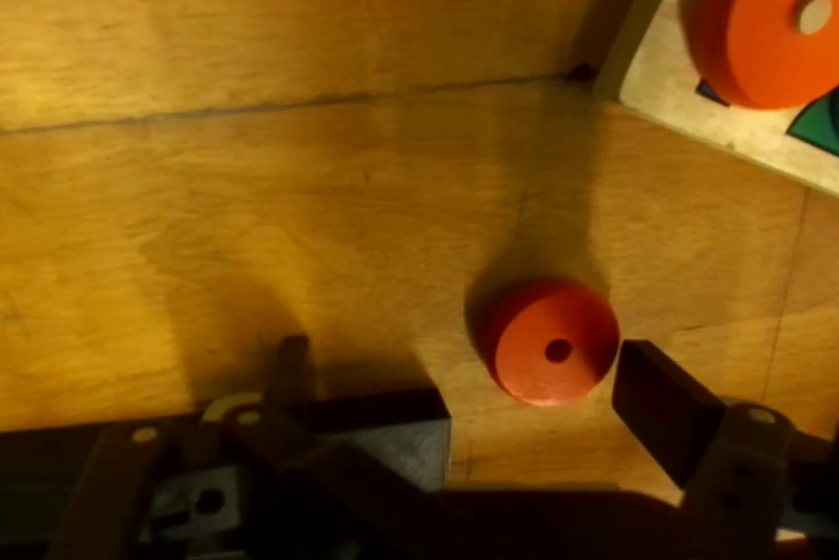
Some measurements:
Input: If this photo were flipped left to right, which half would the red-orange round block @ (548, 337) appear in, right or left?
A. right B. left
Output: B.
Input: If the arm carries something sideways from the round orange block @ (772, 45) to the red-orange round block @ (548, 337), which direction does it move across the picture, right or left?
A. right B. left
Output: B.
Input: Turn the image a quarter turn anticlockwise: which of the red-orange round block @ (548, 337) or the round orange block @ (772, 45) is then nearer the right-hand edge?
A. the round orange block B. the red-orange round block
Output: B.
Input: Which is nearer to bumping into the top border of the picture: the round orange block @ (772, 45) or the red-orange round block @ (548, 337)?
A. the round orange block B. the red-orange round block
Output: A.
